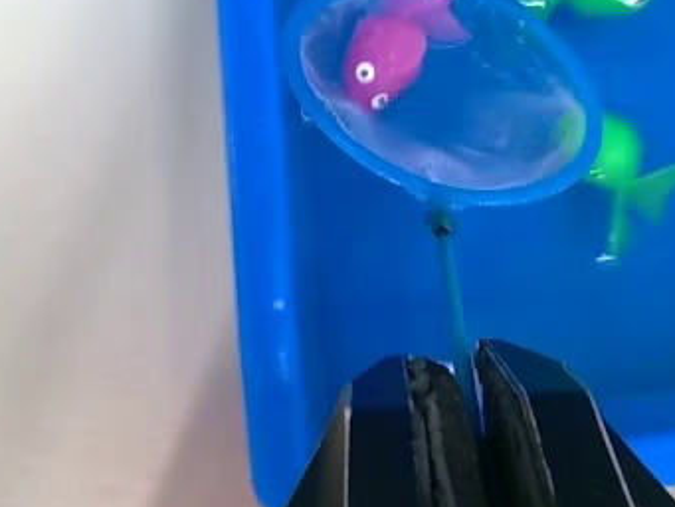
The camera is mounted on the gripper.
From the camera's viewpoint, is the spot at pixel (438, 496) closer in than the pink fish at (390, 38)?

yes

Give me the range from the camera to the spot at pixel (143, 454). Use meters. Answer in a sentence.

The spot at pixel (143, 454) sits 0.217 m from the camera.

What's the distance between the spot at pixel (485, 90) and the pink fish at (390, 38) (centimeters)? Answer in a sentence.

Going straight from the spot at pixel (485, 90) to the pink fish at (390, 38) covers 2.5 cm.

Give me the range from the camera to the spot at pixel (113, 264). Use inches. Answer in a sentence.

The spot at pixel (113, 264) lies at roughly 9.0 in from the camera.

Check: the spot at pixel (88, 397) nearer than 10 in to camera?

yes

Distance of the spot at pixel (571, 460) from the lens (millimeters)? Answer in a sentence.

In camera coordinates, the spot at pixel (571, 460) has a depth of 64 mm.

